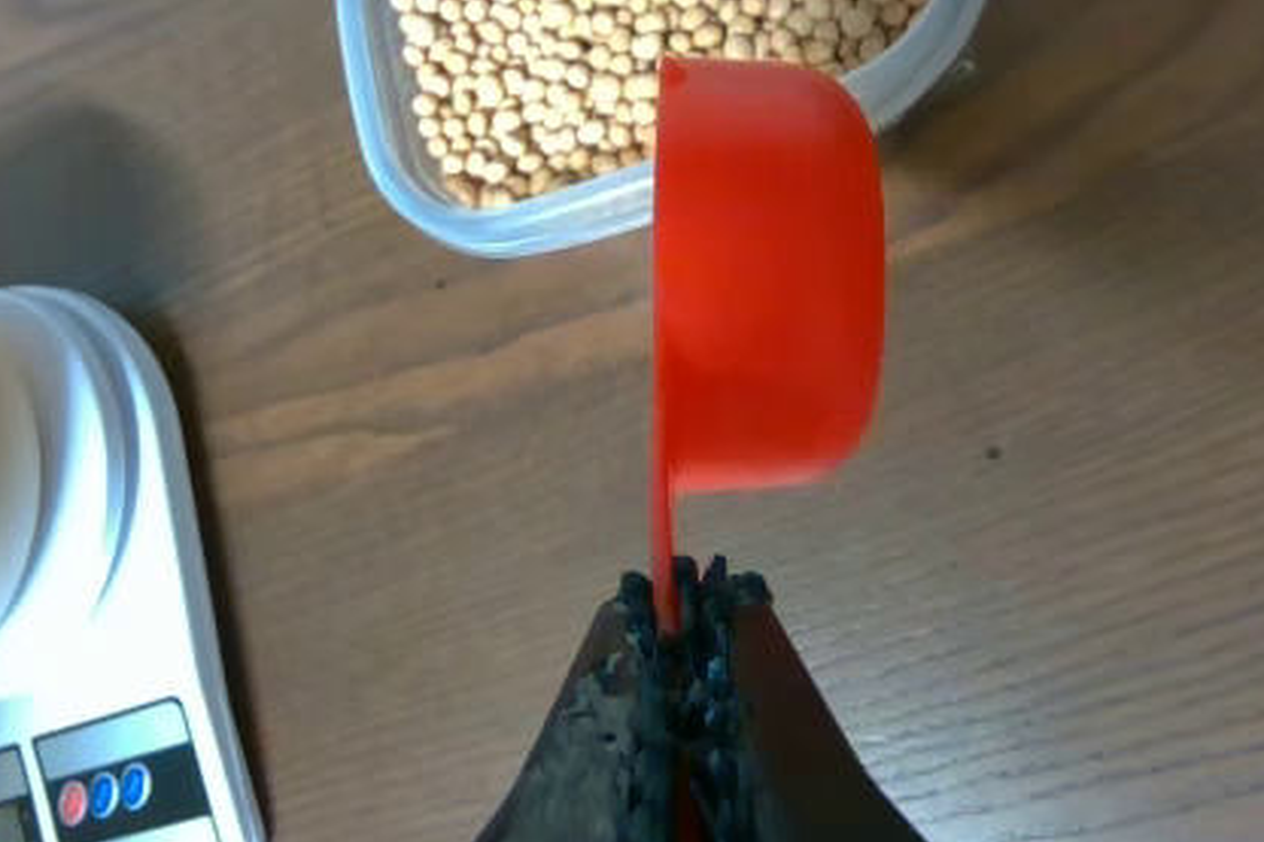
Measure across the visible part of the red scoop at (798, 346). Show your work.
Physical size ≈ 2.4 cm
Endpoints: (657, 346), (879, 346)
Size in pixels = 879 - 657 = 222 px
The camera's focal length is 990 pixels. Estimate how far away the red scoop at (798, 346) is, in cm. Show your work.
Depth = focal length * physical size / size in pixels = 990 * 2.4 / 222 = 10.7 cm
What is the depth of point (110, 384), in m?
0.329
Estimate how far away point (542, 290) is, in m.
0.311
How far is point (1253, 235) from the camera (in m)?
0.244
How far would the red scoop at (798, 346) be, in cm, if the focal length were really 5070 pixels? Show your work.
Depth = focal length * physical size / size in pixels = 5070 * 2.4 / 222 = 54.8 cm
